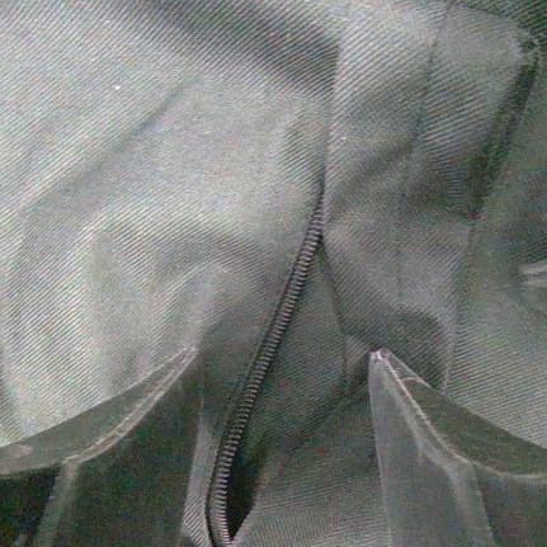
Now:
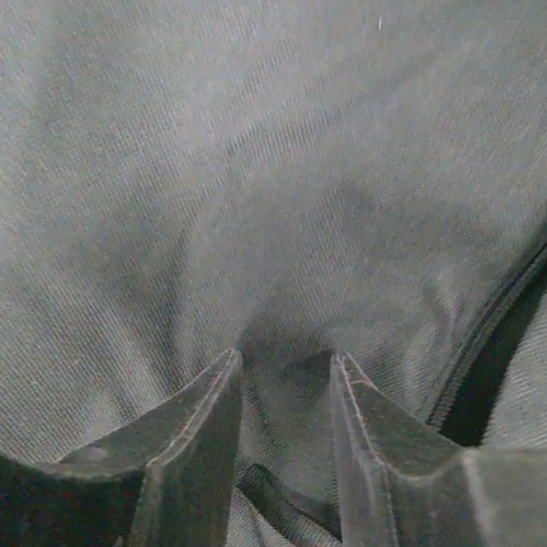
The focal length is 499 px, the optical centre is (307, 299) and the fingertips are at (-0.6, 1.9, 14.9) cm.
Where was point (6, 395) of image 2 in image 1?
out of view
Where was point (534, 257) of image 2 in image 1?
[297, 258]
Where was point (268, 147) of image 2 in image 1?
[51, 203]
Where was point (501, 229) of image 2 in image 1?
[258, 239]
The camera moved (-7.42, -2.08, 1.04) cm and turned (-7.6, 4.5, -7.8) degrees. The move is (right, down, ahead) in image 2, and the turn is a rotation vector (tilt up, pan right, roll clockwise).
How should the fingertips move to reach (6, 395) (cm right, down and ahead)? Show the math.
In image 1: out of view, so can't triangulate
Depth by eye ~ 13.7 cm
Right of the camera ~ -8.4 cm
Down from the camera ~ 2.7 cm
Offset = (right, down, depth) - fingertips = (-8.4, 2.7, 13.7) - (-0.6, 1.9, 14.9) = (-7.8, 0.8, -1.2) cm
Between the fingers? no
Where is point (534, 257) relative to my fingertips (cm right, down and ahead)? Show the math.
In image 1: (297, 258)
Lens distortion: small
Corrected for the turn = (297, 258) rotated by (7.6, -4.5, 7.8) degrees = (268, 186)
Shift in x = 268 - 534 = -266 px
Pixels from centre = 268 - 307 = -39 px
Depth = (focal length * move right - pixels from centre * move ahead) / shift = (499 * (-7.42) - (-39) * 1.04) / (-266) = (-3702.58 - (-40.56)) / (-266) = -3662.02 / (-266) = 13.8 cm
Right of the camera = (x - centre x) * depth / focal length = (534 - 307) * 13.8 / 499 = 6.3 cm
Down from the camera = (y - centre y) * depth / focal length = (257 - 299) * 13.8 / 499 = -1.2 cm
Offset = (right, down, depth) - fingertips = (6.3, -1.2, 13.8) - (-0.6, 1.9, 14.9) = (6.9, -3.1, -1.1) cm
Between the fingers? no
